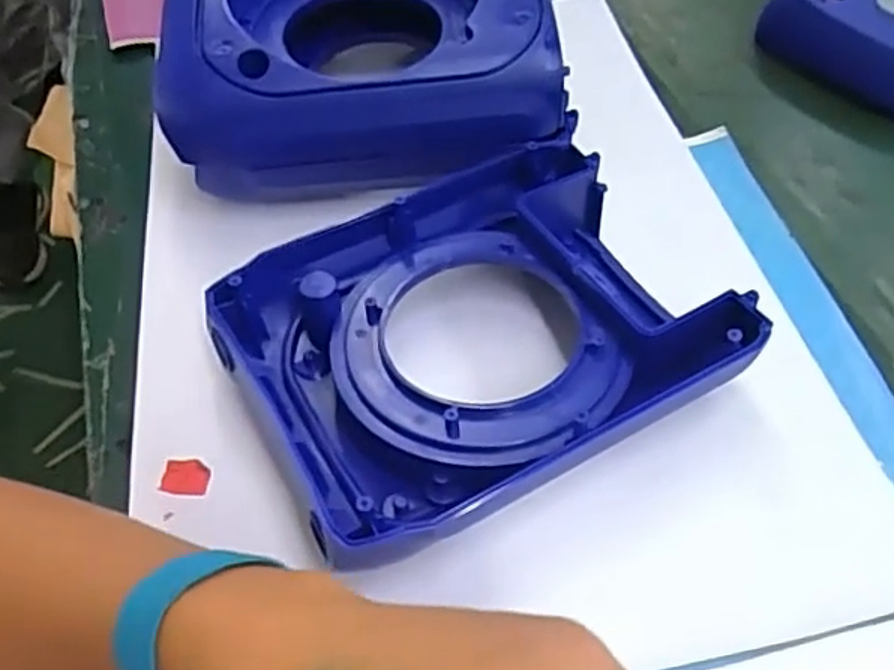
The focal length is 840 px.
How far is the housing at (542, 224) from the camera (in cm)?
41.6
